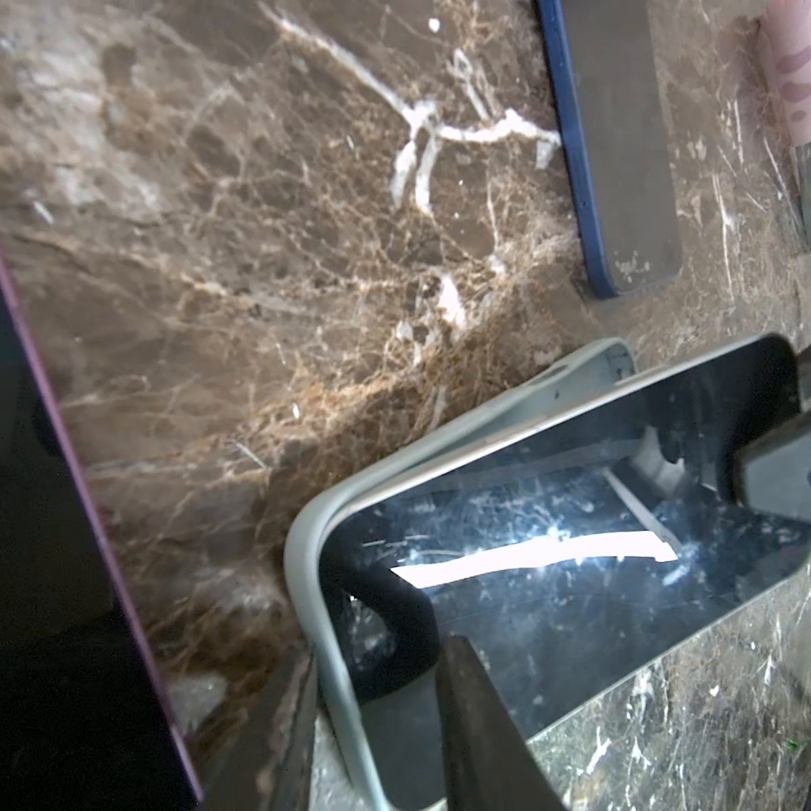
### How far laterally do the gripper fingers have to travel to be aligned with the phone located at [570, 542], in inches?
right 1.9

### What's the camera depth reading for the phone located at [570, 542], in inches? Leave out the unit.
4.5

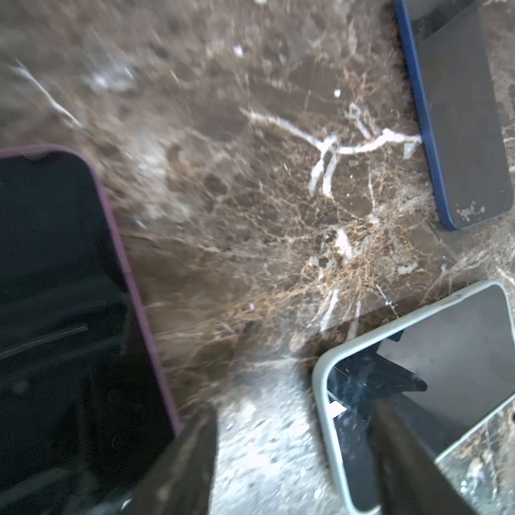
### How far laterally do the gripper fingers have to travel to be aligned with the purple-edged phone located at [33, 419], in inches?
left 3.2

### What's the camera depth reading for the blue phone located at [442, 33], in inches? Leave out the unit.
7.2

